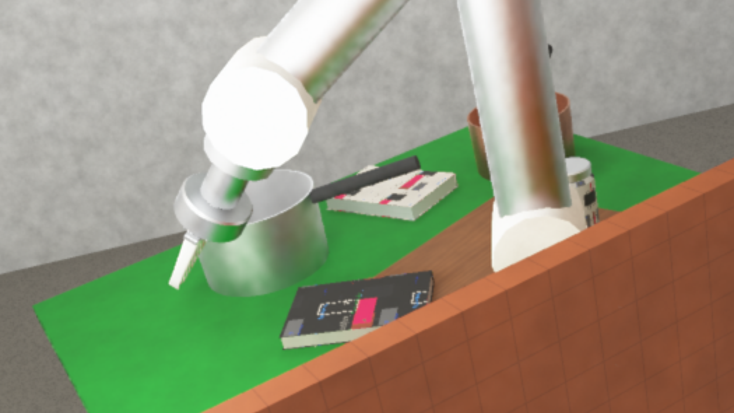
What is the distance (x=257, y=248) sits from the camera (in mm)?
1406

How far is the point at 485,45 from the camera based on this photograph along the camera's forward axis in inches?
35.22

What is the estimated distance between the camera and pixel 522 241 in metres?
0.951

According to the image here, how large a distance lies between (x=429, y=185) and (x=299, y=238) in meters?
0.278

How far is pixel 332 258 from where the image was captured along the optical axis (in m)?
1.497

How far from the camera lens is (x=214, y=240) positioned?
3.250ft

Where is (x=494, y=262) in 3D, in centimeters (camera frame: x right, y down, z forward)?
(12.5, 5.5, 96.4)

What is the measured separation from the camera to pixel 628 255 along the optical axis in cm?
54.3

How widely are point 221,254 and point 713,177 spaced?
3.097 feet

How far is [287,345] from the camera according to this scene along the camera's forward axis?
127.8cm

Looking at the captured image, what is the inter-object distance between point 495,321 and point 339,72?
1.449 ft

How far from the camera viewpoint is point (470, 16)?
0.892 m

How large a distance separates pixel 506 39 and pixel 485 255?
1.826 feet

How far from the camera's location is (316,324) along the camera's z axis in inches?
50.51

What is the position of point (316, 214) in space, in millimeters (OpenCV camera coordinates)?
(-75, 13, 1469)

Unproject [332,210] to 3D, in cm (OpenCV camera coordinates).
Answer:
(-5.9, 0.7, 166.3)
